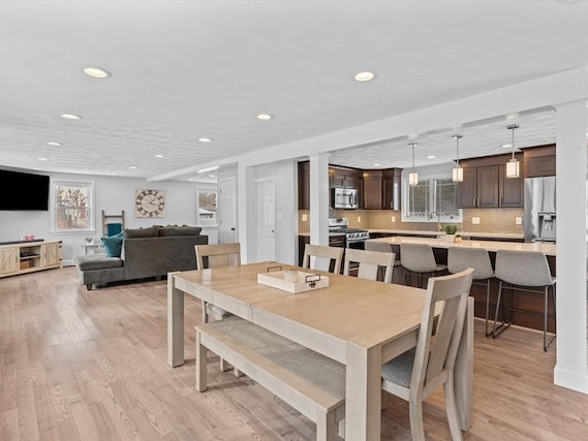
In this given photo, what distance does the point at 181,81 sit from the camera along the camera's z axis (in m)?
2.71

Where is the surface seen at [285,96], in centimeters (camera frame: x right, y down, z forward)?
(-7, -112, 306)

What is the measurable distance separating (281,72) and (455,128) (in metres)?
1.76

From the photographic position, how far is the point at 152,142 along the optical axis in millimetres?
4941

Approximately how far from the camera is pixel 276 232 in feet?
21.6

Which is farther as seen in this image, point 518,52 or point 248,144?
point 248,144

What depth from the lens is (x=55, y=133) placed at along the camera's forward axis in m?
4.44

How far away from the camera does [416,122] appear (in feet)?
11.1

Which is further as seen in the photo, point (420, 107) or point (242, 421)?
point (420, 107)

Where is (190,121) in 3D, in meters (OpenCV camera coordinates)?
(-1.16, -1.12, 3.87)

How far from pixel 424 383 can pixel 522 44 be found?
2085mm

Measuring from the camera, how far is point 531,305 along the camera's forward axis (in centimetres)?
357

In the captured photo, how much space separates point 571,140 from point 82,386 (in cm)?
399

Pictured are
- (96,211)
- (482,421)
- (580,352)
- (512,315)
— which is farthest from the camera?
(96,211)

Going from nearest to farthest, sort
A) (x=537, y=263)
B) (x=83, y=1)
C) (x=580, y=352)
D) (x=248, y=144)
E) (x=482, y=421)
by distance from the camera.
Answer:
(x=83, y=1)
(x=482, y=421)
(x=580, y=352)
(x=537, y=263)
(x=248, y=144)

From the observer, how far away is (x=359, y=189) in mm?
7786

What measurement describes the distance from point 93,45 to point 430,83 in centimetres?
239

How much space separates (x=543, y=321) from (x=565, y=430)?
6.25ft

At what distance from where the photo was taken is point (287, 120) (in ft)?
12.5

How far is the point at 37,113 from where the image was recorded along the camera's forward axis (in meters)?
3.55

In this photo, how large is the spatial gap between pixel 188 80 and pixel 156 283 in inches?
176

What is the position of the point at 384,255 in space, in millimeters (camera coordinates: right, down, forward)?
(684, 263, 2520)

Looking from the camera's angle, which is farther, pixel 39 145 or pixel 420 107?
pixel 39 145
